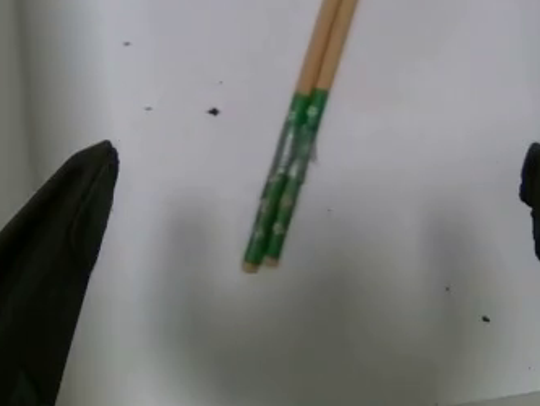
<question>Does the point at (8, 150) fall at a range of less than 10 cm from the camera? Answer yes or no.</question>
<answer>No</answer>
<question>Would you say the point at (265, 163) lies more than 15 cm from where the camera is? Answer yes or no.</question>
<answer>Yes</answer>
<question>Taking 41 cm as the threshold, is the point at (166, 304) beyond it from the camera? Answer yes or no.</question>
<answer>No</answer>
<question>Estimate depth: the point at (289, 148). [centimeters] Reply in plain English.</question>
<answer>Close to 21.6 cm.</answer>
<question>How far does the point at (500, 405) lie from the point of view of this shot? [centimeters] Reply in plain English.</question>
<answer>Estimated at 21.7 cm.</answer>
